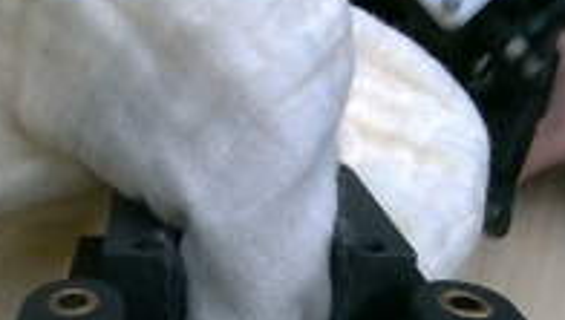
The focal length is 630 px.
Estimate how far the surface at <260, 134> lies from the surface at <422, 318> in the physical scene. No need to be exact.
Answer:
Roughly 3 centimetres in a straight line.
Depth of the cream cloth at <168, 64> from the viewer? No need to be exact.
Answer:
It's 8 centimetres away.
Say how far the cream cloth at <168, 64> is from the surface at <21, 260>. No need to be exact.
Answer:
They're about 5 centimetres apart.
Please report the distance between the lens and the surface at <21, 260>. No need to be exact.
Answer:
It's about 10 centimetres away.
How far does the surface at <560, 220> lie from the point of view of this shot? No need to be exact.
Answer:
I'd estimate 36 centimetres.
